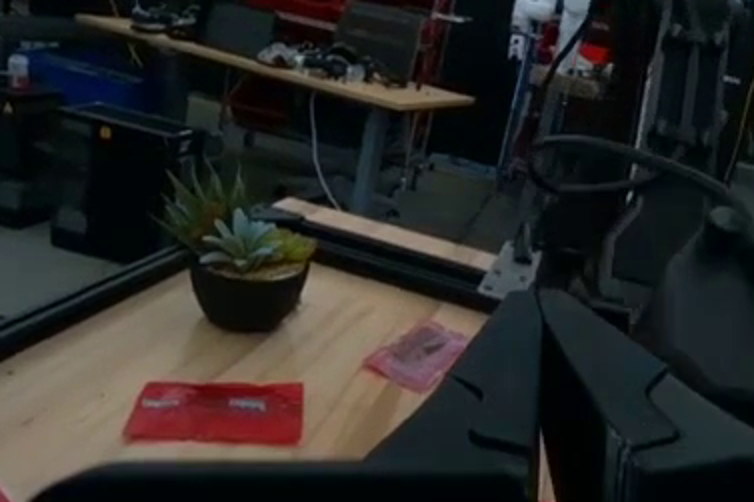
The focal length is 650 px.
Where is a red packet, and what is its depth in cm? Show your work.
Position in the image: (187, 413)
Edges: (133, 414), (301, 414)
Size in the image = 301 - 133 = 168 px
True size ≈ 11.1 cm
Depth = focal length · true size / size in the image = 650 · 11.1 / 168 = 42.9 cm
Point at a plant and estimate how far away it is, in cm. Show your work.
Position in the image: (253, 251)
Edges: (215, 234), (297, 270)
Size in the image = √((297 - 215)² + (270 - 234)²) = 90 px
True size ≈ 7.3 cm
Depth = focal length · true size / size in the image = 650 · 7.3 / 90 = 52.7 cm
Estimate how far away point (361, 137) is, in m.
3.144
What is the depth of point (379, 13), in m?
3.146
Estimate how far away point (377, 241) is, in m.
0.792
